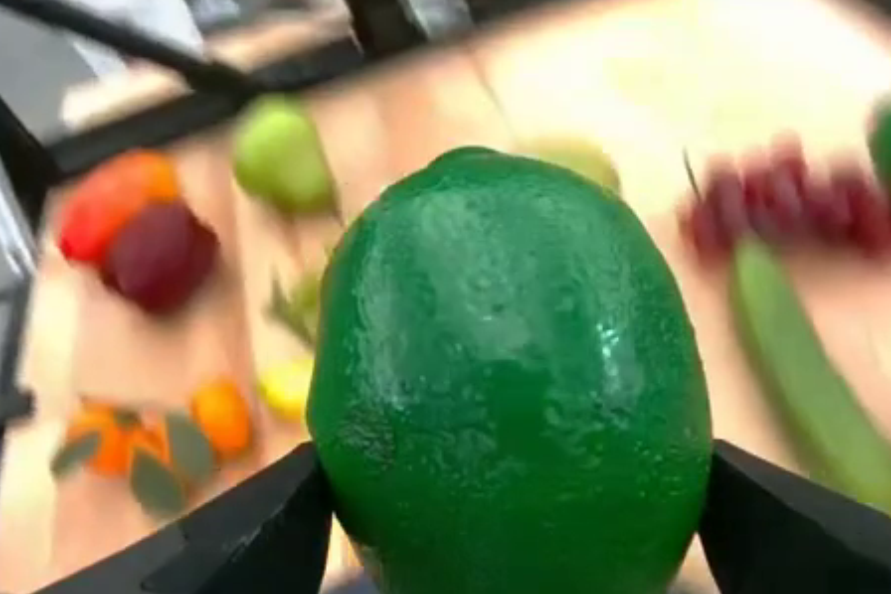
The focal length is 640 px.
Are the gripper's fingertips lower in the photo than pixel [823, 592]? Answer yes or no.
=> No.
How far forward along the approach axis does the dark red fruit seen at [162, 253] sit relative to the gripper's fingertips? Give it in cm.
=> ~34.4 centimeters.
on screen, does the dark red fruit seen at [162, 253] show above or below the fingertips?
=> Above.
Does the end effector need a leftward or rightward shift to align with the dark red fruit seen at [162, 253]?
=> Left.
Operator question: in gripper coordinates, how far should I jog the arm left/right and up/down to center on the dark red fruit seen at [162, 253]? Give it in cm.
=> 20.8 centimeters to the left; 3.4 centimeters down.
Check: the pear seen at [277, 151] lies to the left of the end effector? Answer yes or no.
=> Yes.
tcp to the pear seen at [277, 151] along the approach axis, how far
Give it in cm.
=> ~40.3 centimeters.
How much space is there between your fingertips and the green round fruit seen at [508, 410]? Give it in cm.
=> ~3.3 centimeters.
